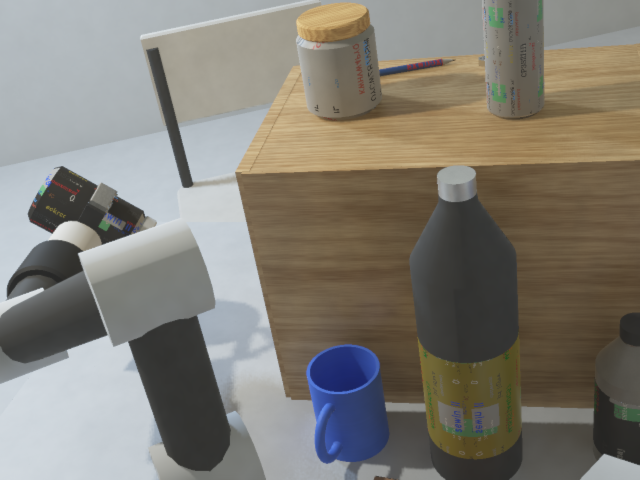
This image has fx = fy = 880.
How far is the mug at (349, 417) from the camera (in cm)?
85.7
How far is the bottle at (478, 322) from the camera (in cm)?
73.3
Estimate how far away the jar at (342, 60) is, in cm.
84.5
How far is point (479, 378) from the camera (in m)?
0.741
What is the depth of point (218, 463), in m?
0.645
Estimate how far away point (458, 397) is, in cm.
75.7
